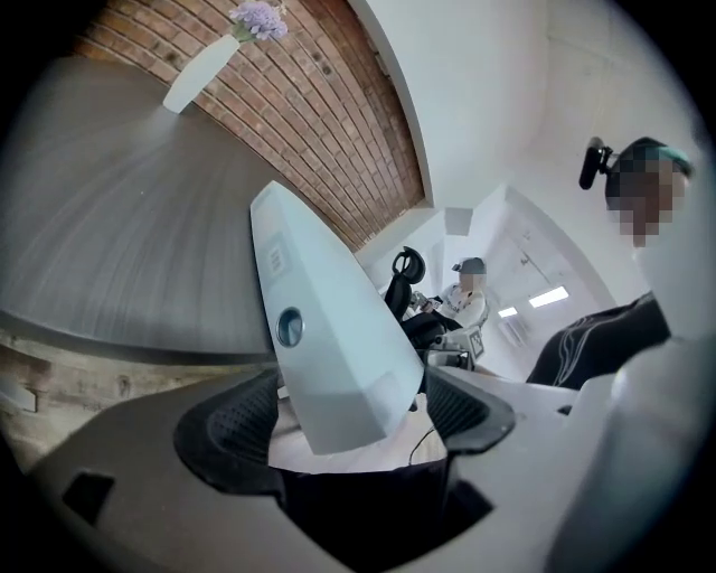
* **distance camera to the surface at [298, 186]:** 75 centimetres
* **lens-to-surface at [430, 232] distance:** 133 centimetres
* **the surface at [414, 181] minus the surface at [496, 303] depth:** -352 centimetres
